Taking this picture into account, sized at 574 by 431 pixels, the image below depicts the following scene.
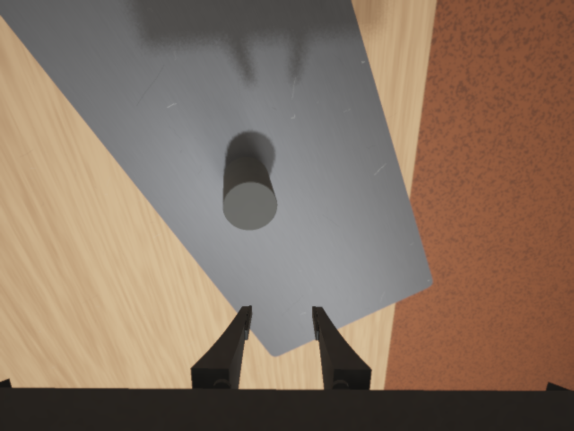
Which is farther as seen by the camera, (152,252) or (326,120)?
(152,252)

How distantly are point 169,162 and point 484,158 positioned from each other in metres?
1.23

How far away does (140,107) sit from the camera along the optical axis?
0.28 meters

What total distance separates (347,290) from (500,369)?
2035 millimetres

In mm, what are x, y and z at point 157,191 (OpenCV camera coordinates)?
(-128, -24, 321)

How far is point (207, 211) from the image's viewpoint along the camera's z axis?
0.34 m

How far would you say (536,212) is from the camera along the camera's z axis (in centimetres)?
136.2

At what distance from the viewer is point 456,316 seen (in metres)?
1.60

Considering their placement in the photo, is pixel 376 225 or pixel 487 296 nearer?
pixel 376 225

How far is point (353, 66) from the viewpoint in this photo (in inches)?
11.63

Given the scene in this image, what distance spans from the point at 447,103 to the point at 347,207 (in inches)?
36.27

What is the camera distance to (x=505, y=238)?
140.4 cm

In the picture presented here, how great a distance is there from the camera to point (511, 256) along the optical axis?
1.46m

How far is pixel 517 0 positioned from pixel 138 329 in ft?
4.22

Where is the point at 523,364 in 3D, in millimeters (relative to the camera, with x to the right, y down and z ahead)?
(1389, 873, 1904)

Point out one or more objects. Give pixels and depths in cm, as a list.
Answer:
- cylinder (248, 194): 26.7 cm

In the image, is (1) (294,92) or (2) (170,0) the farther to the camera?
(1) (294,92)

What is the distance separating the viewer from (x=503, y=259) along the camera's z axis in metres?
1.46
